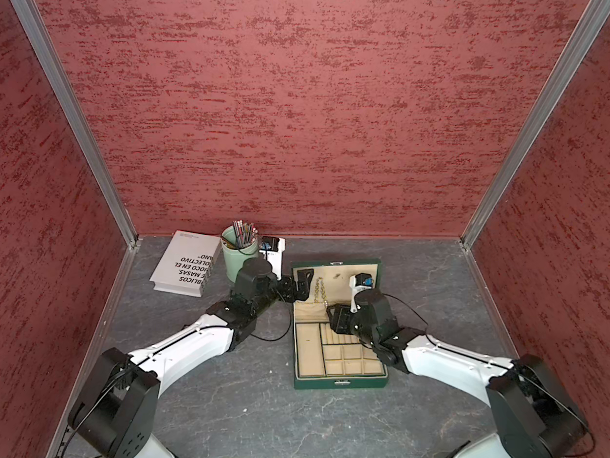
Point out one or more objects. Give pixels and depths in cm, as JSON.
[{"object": "white book", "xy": [185, 266], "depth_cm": 109.3}, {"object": "coloured pencils bundle", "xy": [245, 234], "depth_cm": 104.2}]
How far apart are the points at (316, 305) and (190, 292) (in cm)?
38.6
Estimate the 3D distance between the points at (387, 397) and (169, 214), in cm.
88.4
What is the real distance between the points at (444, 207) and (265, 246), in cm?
74.3
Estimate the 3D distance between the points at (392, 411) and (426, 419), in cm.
8.2
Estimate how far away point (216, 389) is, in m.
0.895
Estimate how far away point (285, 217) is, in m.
1.213
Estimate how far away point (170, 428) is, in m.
0.836
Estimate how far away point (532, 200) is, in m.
0.960
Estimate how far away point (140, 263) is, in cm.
115.9
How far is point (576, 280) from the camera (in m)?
0.815
